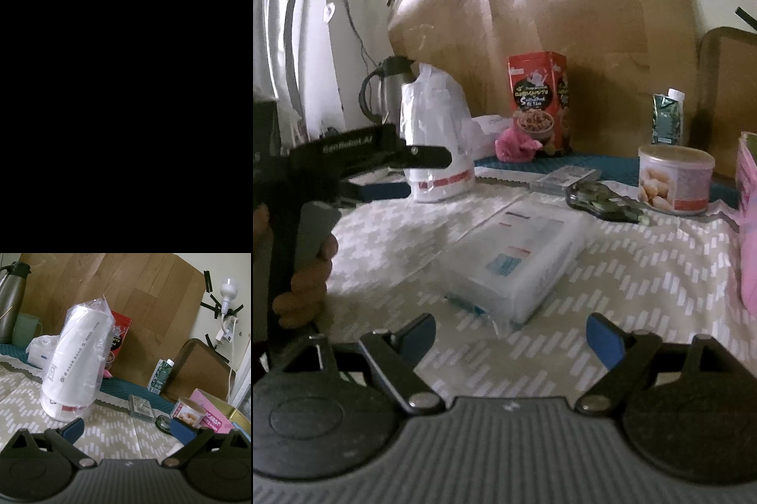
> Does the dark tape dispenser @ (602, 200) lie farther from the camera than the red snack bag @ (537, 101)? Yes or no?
No
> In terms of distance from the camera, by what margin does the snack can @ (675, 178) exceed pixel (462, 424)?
Approx. 7 inches
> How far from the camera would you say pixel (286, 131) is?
Approx. 27 inches
